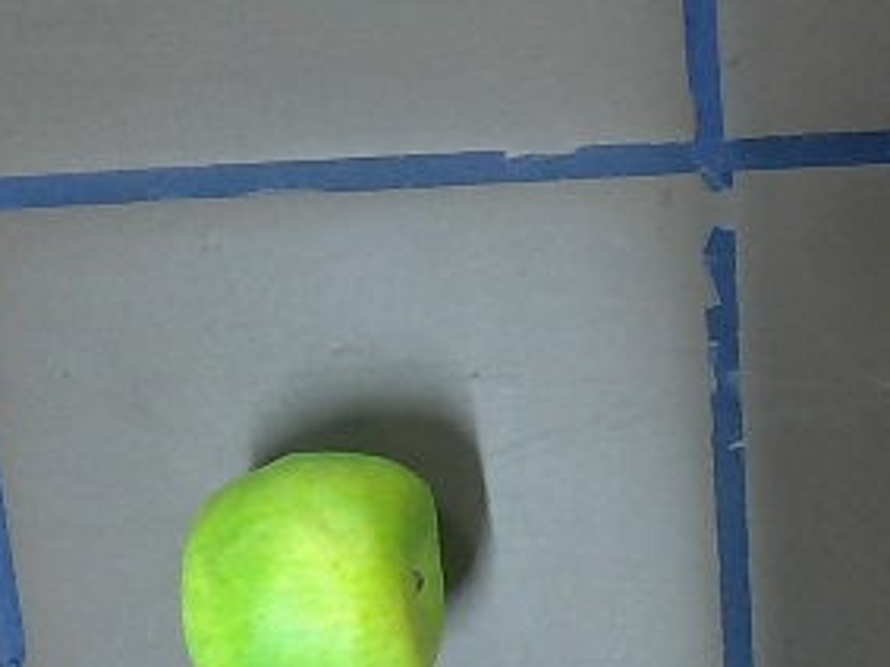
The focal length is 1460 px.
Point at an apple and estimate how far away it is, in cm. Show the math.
Pixel: (316, 574)
Edge pixels: (183, 586), (441, 586)
Size in pixels = 441 - 183 = 258 px
Actual size ≈ 7.3 cm
Depth = focal length × actual size / size in pixels = 1460 × 7.3 / 258 = 41.3 cm
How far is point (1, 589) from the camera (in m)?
0.477
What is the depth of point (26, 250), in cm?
45.2
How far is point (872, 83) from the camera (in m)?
0.436
